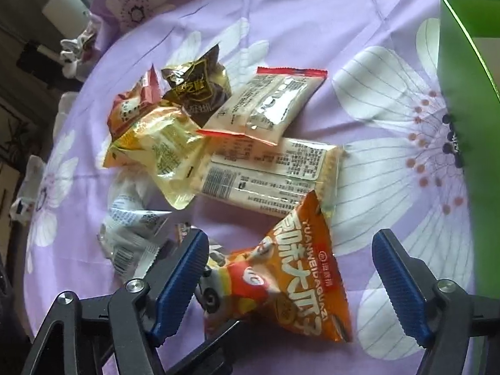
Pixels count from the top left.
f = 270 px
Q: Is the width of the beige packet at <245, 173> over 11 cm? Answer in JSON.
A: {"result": false}
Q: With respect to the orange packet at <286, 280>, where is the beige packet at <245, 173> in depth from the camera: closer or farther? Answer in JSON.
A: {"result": "farther"}
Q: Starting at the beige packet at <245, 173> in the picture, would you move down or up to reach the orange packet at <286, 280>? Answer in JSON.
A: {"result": "down"}
